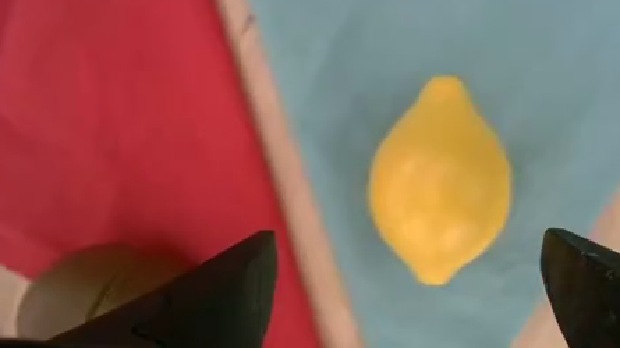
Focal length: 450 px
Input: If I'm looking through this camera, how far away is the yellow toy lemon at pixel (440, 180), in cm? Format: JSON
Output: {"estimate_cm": 12}
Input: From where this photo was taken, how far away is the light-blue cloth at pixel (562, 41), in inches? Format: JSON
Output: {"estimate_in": 5}
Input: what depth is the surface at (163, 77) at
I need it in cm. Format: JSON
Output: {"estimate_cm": 17}
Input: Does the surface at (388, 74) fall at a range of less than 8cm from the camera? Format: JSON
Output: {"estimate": false}
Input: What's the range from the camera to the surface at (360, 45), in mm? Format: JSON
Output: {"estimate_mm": 155}
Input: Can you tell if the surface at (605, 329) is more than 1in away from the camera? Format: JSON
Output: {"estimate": true}
